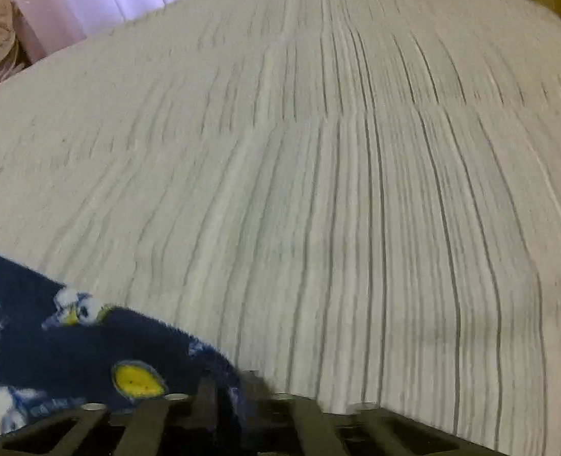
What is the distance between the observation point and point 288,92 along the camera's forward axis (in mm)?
354

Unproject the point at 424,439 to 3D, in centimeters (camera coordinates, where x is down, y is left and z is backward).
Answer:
(4.6, -3.5, -7.3)

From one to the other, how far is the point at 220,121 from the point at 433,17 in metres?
0.37

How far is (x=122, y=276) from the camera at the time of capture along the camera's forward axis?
229 mm

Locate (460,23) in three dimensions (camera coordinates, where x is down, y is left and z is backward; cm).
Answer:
(-29.4, -25.7, -43.2)

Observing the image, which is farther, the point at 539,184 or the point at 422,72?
the point at 422,72

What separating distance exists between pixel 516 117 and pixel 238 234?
0.24 m

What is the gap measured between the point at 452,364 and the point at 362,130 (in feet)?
0.61

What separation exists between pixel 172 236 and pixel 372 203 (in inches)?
5.06

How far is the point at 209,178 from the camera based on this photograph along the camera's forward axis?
0.915 feet

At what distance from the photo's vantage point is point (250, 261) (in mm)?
209

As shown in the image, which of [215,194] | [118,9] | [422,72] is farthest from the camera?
[118,9]

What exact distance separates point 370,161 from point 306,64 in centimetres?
20.2

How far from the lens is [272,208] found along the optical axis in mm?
237

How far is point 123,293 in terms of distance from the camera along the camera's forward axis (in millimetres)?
217

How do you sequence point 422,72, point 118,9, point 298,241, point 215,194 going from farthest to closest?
point 118,9 > point 422,72 > point 215,194 > point 298,241

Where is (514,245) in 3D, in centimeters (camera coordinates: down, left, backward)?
(0.4, -12.7, -17.6)

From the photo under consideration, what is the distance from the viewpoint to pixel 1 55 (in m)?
1.35

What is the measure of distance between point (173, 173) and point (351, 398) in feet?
0.74

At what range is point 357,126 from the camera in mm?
282

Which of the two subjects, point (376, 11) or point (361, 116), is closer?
point (361, 116)

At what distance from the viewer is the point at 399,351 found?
15.4 cm

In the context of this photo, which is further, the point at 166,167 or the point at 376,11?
the point at 376,11
